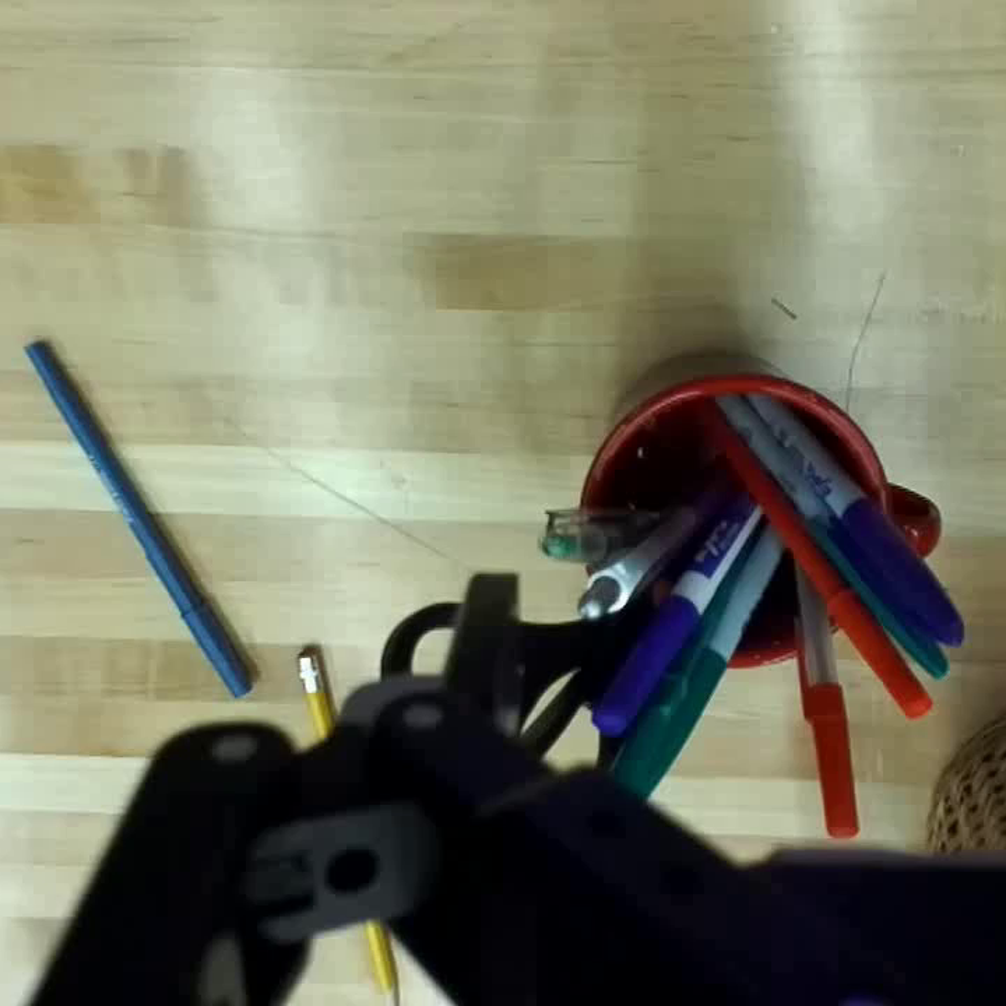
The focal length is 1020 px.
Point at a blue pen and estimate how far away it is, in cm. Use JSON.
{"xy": [139, 521], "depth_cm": 38.2}
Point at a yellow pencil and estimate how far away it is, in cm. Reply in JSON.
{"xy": [317, 696], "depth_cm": 40.0}
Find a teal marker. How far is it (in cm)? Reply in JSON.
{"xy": [683, 717], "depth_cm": 29.0}
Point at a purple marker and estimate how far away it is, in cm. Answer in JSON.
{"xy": [658, 654], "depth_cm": 28.0}
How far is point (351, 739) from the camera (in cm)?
11.6
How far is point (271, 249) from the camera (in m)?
0.359
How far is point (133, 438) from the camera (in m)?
0.379
